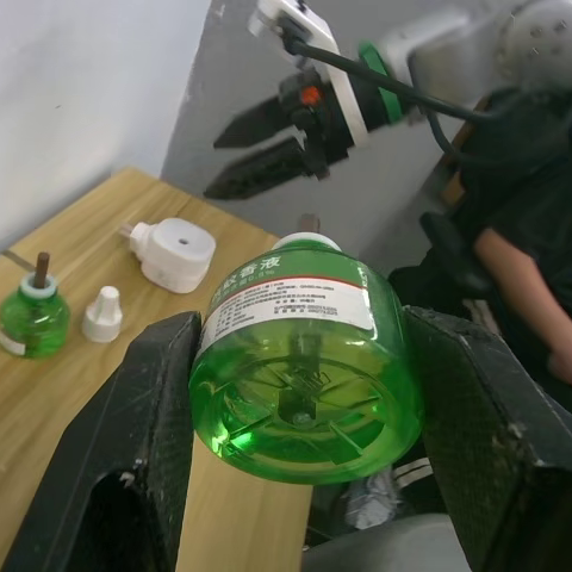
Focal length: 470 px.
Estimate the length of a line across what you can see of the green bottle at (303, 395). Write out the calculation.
Real span ≈ 4.8 cm
Endpoints: (268, 252), (325, 482)
Span in pixels = √((325 − 268)² + (482 − 252)²) = 237 px
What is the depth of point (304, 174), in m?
0.314
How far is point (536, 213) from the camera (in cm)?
84.0
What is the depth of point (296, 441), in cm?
9.1
